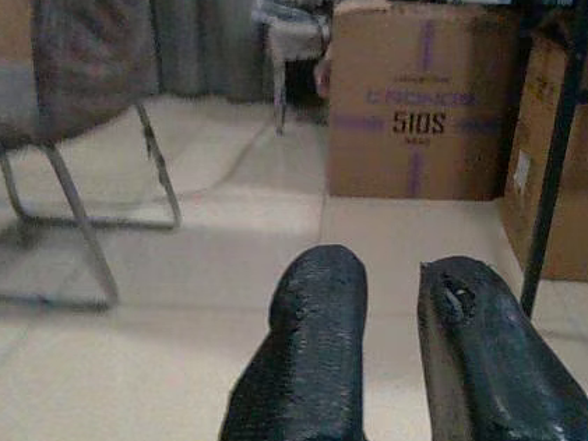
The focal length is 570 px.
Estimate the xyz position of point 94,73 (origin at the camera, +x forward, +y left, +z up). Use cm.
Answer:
(106.6, 35.3, 26.2)

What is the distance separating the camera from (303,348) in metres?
0.07

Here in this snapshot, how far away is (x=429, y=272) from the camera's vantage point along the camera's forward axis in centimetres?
8.9

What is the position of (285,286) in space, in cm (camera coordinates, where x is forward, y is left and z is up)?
(9.0, 0.1, -1.0)

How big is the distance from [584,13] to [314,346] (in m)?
0.97

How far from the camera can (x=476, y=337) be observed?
0.07 meters

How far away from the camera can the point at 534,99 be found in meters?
1.28

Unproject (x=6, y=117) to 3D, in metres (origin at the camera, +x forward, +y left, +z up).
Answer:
(1.035, 0.490, 0.175)

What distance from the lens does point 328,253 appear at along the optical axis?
3.83 inches

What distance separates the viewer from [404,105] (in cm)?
154.0

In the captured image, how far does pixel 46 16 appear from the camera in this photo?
95.6 cm

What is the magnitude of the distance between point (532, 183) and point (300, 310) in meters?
1.29

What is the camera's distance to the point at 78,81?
1.04 m

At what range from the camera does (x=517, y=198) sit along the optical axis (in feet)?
4.51
